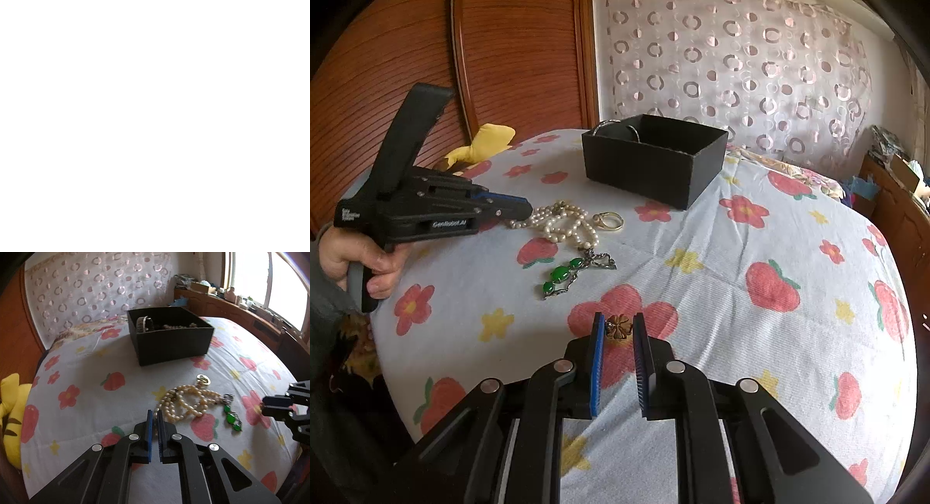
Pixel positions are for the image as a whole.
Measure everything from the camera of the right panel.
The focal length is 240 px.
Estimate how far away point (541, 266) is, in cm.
17.4
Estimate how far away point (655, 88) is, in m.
1.649
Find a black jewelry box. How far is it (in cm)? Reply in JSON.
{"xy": [653, 155], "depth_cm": 19.7}
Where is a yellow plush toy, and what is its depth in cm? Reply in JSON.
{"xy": [480, 143], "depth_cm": 55.5}
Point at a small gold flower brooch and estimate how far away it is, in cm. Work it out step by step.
Pixel: (619, 325)
Edges: (618, 315), (619, 341)
Apparent size = √((619 − 618)² + (341 − 315)²) = 26 px
True size ≈ 1.4 cm
Depth = focal length × true size ÷ apparent size = 240 × 1.4 ÷ 26 = 12.9 cm
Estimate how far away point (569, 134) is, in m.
0.429
